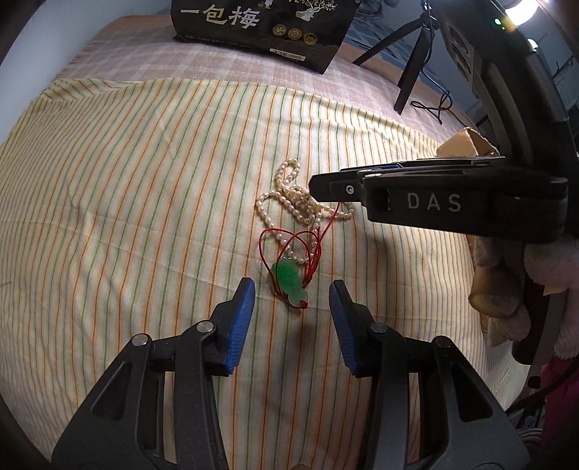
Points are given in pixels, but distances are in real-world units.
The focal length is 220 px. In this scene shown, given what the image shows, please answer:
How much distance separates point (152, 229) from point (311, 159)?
12.9 centimetres

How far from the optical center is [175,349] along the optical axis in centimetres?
6.8

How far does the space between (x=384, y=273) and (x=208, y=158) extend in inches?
6.14

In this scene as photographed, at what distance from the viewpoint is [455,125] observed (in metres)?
0.358

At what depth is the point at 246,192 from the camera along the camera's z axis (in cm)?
14.8

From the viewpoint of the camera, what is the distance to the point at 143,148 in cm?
13.3

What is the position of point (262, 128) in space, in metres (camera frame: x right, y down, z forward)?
(-0.023, -0.082, 0.171)

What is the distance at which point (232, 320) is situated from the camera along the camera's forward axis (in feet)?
0.275

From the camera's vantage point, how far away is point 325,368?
0.399 ft

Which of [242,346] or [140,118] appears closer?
[242,346]

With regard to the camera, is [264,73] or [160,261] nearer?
[160,261]

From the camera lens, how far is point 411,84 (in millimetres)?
247

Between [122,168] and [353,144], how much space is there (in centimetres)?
20.0

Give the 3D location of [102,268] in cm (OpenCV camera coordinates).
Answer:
(-11.5, 2.5, 10.0)

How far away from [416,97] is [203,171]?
16.65 inches

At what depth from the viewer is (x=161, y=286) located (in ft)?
0.363

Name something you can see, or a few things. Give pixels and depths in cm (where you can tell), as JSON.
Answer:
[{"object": "pearl necklace", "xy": [293, 203]}, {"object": "striped cloth", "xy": [127, 181], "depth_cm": 12.2}, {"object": "green pendant", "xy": [288, 284], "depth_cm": 13.2}]
